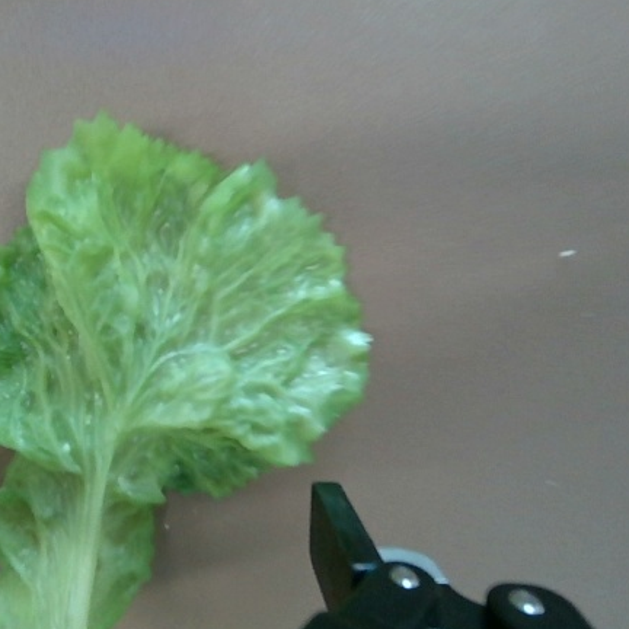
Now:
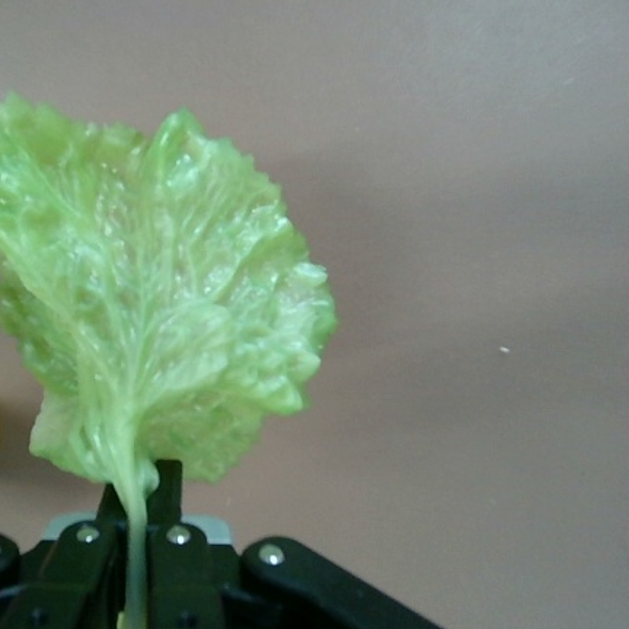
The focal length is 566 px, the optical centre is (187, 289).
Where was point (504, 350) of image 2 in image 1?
[567, 254]
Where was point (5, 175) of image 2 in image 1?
moved
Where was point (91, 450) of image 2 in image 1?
moved
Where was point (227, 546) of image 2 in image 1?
on the gripper
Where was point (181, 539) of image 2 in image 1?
on the gripper
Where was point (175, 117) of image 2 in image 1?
moved
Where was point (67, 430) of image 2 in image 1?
moved
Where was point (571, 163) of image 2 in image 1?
out of view
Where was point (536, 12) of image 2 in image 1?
out of view
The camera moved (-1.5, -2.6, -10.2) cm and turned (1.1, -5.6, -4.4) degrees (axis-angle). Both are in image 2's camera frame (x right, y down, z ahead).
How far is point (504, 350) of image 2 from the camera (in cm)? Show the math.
Same point in image 1: (567, 254)
Lens distortion: small
Without the rotation = (567, 254) rotated by (-1.1, 5.6, 4.4) degrees = (654, 296)
Parallax in x = 654 - 504 = 150 px
Pixels from centre = 654 - 187 = 467 px
Depth = (focal length * move right - pixels from centre * move ahead) / parallax = (566 * (-1.5) - 467 * (-10.2)) / 150 = (-849 - (-4763.4)) / 150 = 3914.4 / 150 = 26.1 cm
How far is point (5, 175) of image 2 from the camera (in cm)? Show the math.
Same point in image 1: it moved, so can't triangulate
Depth by eye: about 14.1 cm
